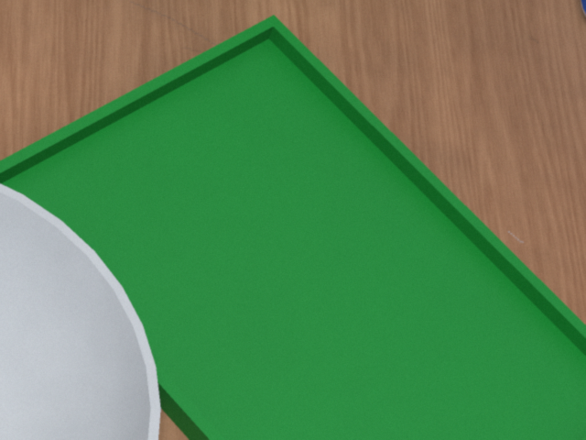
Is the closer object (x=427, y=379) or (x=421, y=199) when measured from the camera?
(x=427, y=379)

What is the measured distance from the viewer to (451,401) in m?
0.674

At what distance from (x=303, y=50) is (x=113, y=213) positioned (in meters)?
0.105

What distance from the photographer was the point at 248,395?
656 millimetres

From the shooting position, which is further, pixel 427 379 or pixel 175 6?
pixel 175 6

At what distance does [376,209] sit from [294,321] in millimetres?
61

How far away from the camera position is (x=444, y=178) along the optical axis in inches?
28.98

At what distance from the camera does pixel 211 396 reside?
0.653 m

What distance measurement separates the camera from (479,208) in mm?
732

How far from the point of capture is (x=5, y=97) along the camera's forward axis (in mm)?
708

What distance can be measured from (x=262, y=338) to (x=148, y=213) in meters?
0.060

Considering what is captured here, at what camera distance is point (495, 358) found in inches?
27.15

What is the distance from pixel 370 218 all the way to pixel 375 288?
0.030 metres

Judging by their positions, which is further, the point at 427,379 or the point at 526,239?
the point at 526,239

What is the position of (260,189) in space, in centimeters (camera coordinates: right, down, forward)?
(-1.1, -1.1, 70.8)

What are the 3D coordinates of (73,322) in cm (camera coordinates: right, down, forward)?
(-6.8, 3.2, 62.5)

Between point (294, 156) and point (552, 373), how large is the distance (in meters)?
0.120

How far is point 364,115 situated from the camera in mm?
731

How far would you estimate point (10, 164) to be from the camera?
0.679m

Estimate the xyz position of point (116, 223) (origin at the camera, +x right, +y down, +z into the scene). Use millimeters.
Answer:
(-60, 1, 684)

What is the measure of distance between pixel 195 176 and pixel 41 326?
99mm
